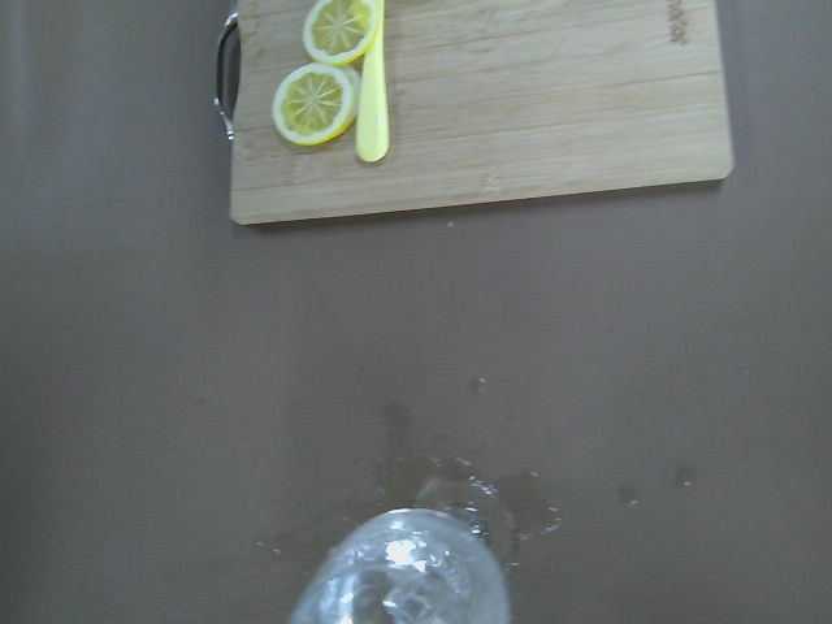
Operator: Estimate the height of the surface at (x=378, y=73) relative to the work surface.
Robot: Its height is 2.5 cm.
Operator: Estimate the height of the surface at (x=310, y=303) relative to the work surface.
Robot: It's 0.0 cm up.
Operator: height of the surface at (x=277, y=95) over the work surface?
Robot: Its height is 2.6 cm.
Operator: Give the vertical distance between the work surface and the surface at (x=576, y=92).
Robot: Its height is 1.7 cm.
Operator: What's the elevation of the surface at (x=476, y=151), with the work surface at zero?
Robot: Its height is 1.7 cm.
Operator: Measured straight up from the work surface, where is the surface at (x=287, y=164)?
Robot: It's 1.8 cm up.
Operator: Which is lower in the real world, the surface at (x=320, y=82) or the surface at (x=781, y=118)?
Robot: The surface at (x=781, y=118) is lower.
